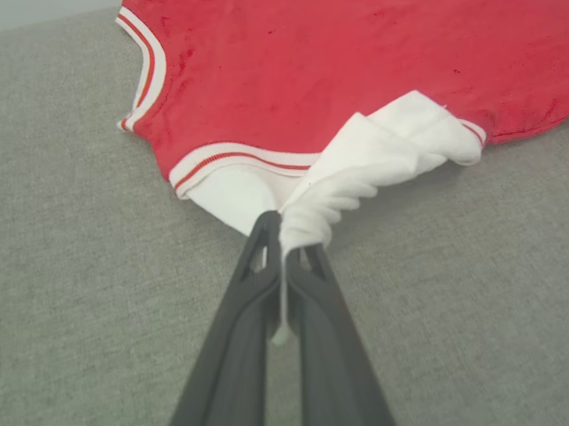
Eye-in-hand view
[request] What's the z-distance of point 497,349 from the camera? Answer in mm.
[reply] About 165 millimetres
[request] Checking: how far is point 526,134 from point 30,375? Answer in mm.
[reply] About 283 millimetres
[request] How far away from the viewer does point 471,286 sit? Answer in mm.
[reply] About 178 millimetres
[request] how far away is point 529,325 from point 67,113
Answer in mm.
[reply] About 289 millimetres
